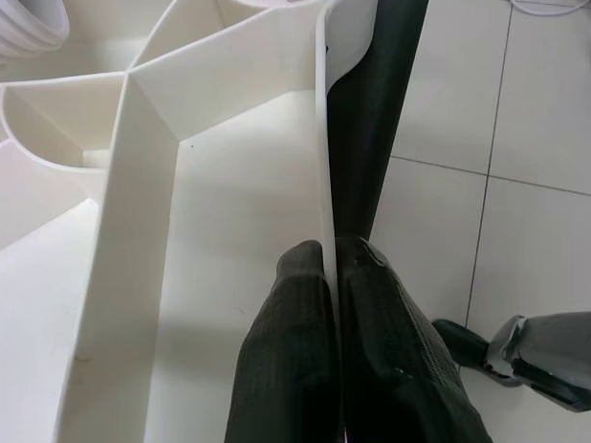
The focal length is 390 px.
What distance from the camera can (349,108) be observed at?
14.5 cm

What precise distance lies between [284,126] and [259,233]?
4.3 cm

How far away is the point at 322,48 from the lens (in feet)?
0.365

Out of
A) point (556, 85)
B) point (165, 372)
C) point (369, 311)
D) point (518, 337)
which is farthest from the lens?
point (556, 85)

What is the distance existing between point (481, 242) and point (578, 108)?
351 mm

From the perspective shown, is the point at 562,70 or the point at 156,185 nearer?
the point at 156,185

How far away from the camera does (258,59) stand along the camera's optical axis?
0.442 ft

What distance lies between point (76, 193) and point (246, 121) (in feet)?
0.223

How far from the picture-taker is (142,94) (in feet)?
0.450

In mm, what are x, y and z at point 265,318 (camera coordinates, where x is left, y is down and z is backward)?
(5, 17, -69)

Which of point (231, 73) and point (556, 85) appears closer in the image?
point (231, 73)

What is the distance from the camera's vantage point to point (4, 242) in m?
0.147

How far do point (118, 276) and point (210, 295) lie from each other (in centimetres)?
2.8

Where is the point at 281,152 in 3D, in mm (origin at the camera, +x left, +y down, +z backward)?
(5, -25, -145)

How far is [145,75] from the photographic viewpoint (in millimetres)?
131

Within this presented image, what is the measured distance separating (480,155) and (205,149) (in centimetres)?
80.7

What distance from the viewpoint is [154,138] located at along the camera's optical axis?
143 mm

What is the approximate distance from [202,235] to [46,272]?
0.055 m

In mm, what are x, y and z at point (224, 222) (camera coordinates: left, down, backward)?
(24, 0, -138)

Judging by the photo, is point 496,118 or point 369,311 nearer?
point 369,311

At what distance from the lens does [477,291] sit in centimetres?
78.2

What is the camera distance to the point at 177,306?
127 millimetres

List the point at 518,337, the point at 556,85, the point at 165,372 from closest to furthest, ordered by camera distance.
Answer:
the point at 165,372 < the point at 518,337 < the point at 556,85
